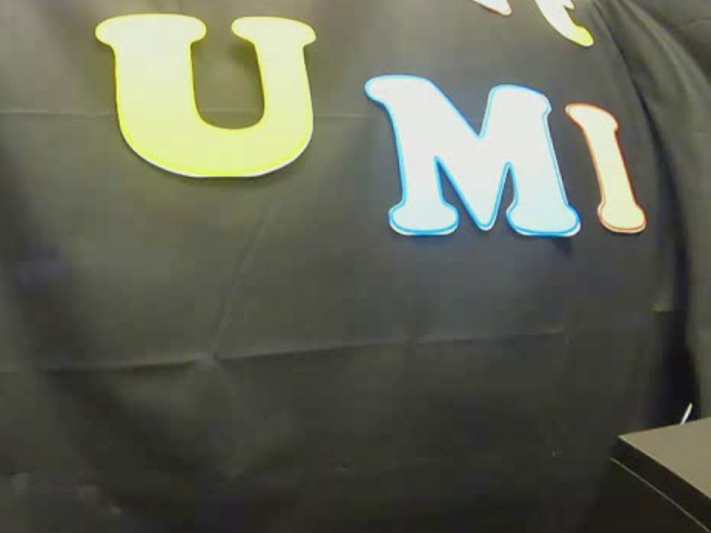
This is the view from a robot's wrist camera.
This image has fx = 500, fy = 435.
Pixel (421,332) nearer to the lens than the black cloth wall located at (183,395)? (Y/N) N
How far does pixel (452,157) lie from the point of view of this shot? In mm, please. Approx. 799 mm
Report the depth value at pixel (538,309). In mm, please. Approx. 821 mm
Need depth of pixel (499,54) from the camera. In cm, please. Approx. 85.6 cm
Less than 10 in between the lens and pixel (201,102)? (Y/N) N
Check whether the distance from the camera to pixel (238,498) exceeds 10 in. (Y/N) Y
